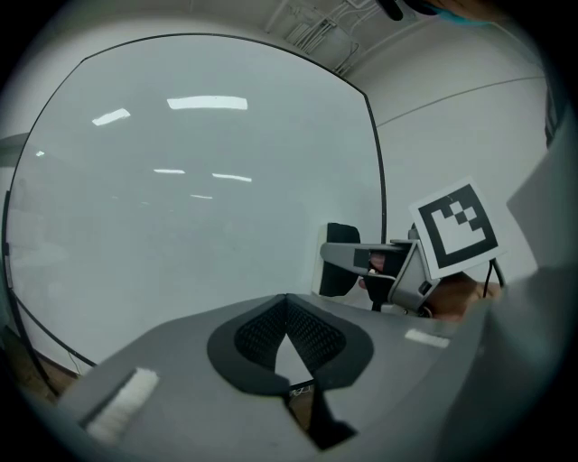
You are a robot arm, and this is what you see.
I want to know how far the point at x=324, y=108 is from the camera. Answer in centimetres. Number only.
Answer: 24.6
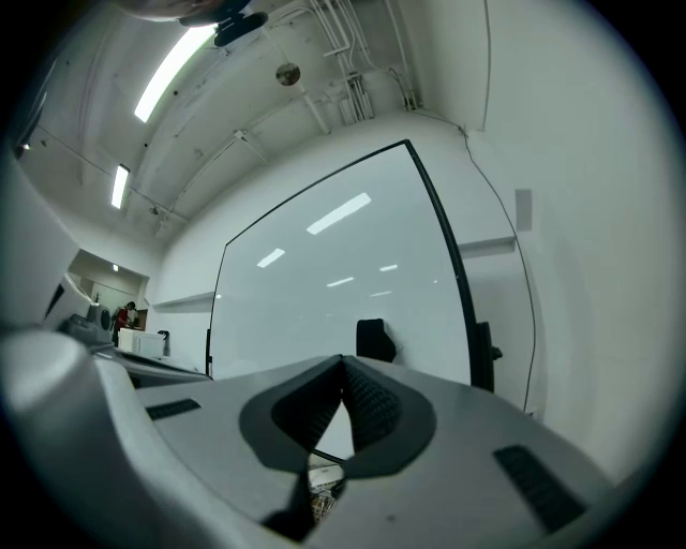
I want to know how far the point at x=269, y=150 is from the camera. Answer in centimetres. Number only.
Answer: 158.1
